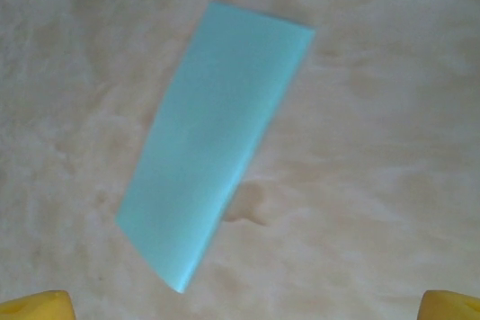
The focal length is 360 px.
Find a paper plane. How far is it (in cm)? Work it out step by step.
Pixel: (213, 140)
Opposite edges: (143, 256), (264, 14)
Apparent size = √((264 - 143)² + (256 - 14)²) = 271 px
True size ≈ 20.0 cm
Depth = focal length · true size / apparent size = 360 · 20.0 / 271 = 26.6 cm
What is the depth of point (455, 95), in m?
0.172
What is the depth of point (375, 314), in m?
0.182
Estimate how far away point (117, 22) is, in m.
0.329
